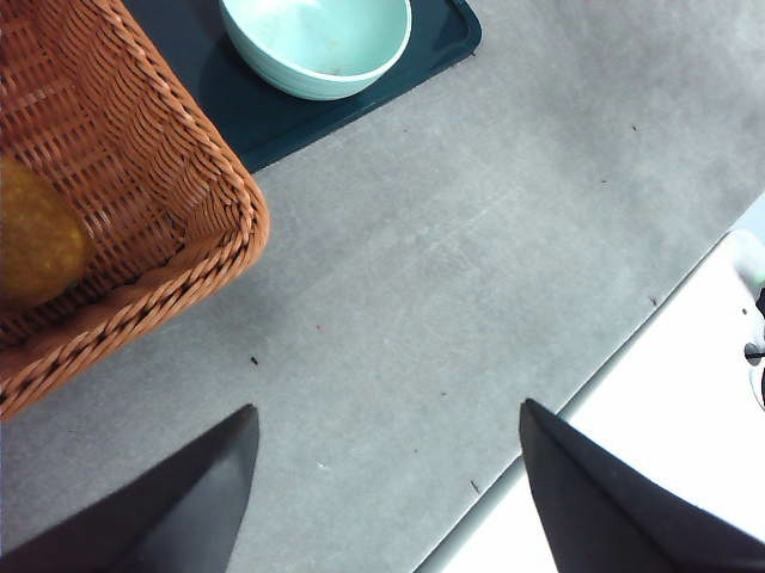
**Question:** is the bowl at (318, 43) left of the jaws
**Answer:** yes

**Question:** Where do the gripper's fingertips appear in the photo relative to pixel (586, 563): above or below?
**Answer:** above

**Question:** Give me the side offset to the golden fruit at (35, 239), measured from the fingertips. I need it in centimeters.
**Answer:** 15.6 centimeters left

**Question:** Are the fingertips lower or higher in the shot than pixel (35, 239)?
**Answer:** lower

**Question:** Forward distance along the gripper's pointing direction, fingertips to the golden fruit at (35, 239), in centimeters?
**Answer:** 12.4 centimeters

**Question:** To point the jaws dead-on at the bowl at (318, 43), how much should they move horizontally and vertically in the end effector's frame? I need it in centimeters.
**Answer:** 5.2 centimeters left, 9.8 centimeters up

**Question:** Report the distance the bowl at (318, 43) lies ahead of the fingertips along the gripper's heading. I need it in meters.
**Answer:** 0.315 meters

